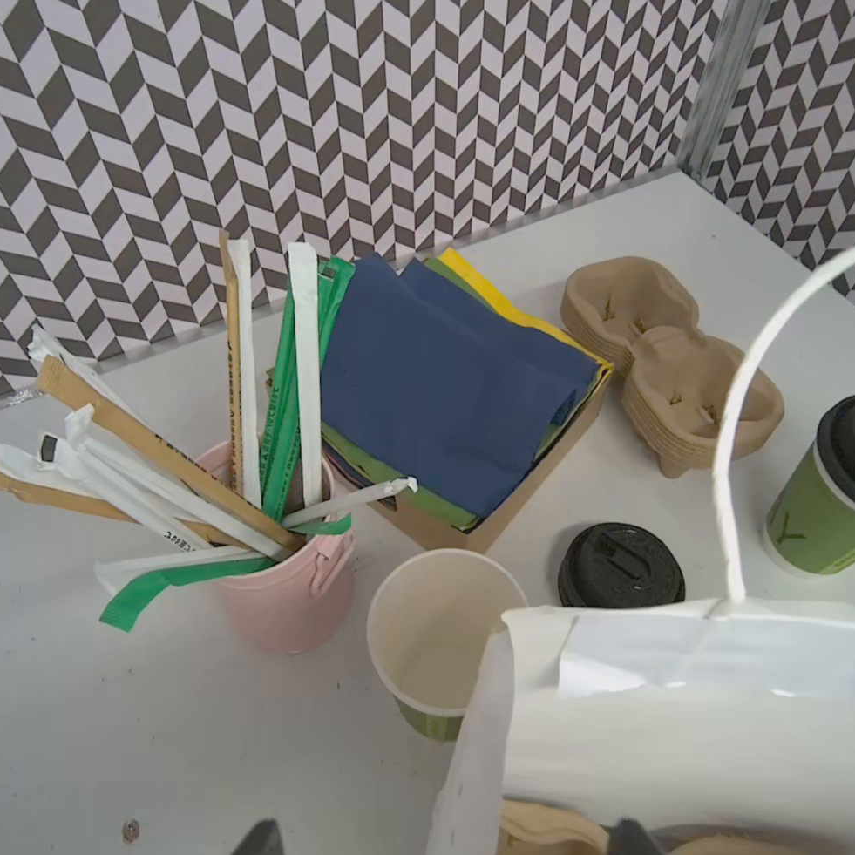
**If you removed whichever of the black lid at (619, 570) or the pink cup is further right in the image, which would remain?
A) the pink cup
B) the black lid**
A

**From the camera's view, is it untrue that the pink cup is not to the right of the black lid?
A) no
B) yes**
A

